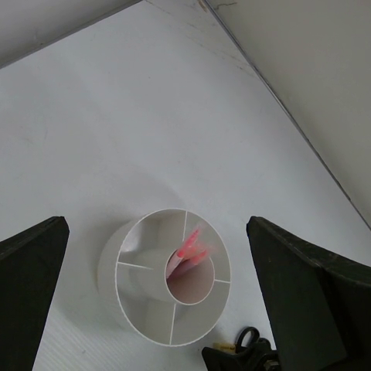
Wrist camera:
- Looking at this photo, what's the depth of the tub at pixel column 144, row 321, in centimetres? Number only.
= 35.0
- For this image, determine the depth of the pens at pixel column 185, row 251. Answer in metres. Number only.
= 0.311
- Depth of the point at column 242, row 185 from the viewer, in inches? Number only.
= 21.5
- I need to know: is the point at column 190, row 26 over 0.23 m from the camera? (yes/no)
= Yes
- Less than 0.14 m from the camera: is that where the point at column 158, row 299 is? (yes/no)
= No
